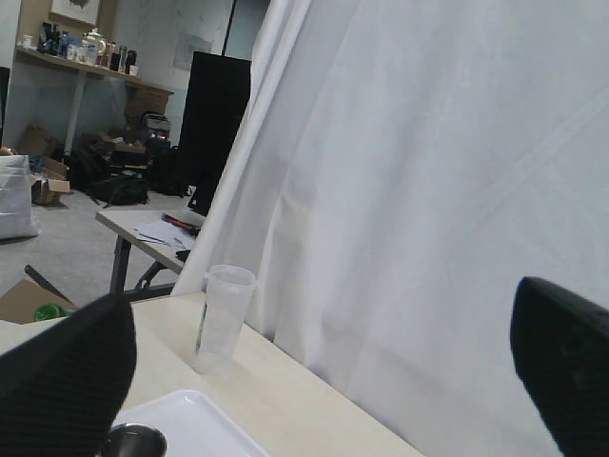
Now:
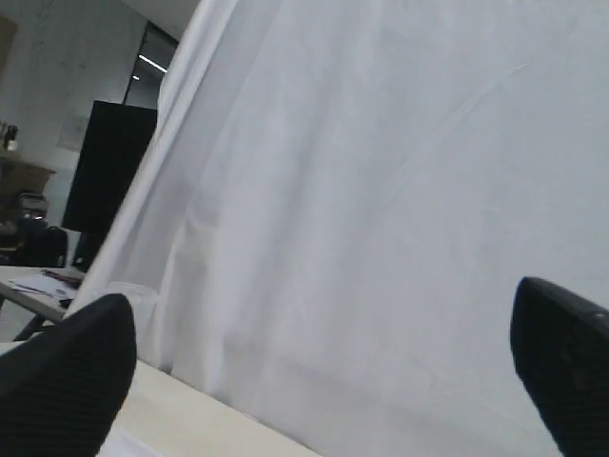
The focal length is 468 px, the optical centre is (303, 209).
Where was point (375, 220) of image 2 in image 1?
[487, 214]
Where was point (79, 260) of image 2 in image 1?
[194, 202]
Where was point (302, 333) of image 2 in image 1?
[399, 326]
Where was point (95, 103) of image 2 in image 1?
[196, 53]
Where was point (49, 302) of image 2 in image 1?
[168, 253]
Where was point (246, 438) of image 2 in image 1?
[342, 429]
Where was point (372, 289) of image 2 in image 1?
[479, 292]
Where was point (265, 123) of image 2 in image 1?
[364, 93]
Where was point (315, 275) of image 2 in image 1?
[415, 268]
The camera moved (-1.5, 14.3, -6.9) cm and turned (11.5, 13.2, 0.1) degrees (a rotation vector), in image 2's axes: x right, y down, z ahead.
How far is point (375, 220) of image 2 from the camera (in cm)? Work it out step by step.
In image 1: (487, 214)
Lens distortion: small
With the camera's turn undone = (487, 214) rotated by (-11.5, -13.2, -0.1) degrees = (373, 306)
Parallax in y = 306 - 220 = 86 px
Pixels from centre = 306 - 209 = 97 px
Depth = (focal length × move down - pixels from centre × move ahead) / parallax = (468 × 14.3 - 97 × (-6.9)) / 86 = (6692.4 - (-669.3)) / 86 = 7361.7 / 86 = 85.6 cm
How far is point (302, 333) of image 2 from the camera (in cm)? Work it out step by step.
In image 1: (399, 326)
Lens distortion: small
With the camera's turn undone = (399, 326) rotated by (-11.5, -13.2, -0.1) degrees = (293, 429)
Parallax in y = 429 - 333 = 96 px
Pixels from centre = 429 - 209 = 220 px
Depth = (focal length × move down - pixels from centre × move ahead) / parallax = (468 × 14.3 - 220 × (-6.9)) / 96 = (6692.4 - (-1518)) / 96 = 8210.4 / 96 = 85.5 cm
